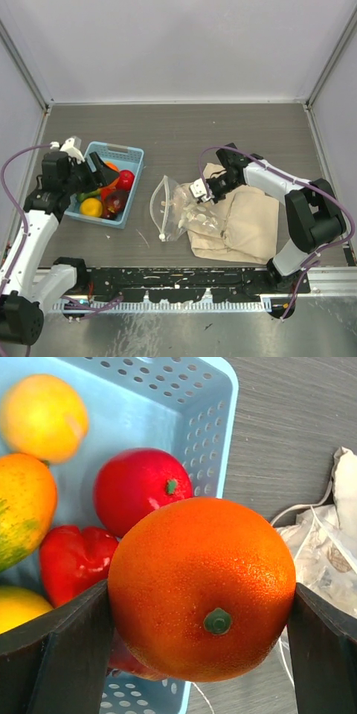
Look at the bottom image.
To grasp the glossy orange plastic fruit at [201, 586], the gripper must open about 7.2 centimeters.
